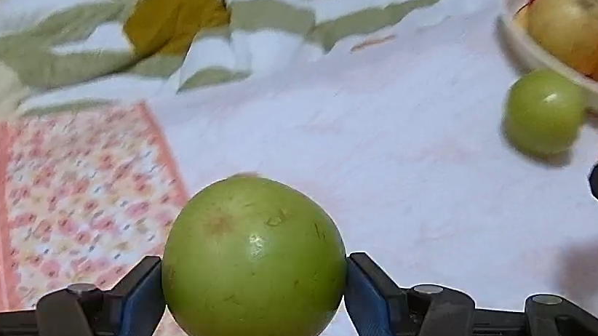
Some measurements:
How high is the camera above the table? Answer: It's 0.243 meters up.
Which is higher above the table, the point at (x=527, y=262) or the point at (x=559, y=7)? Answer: It's the point at (x=559, y=7).
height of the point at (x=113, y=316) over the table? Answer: It's 0.142 meters up.
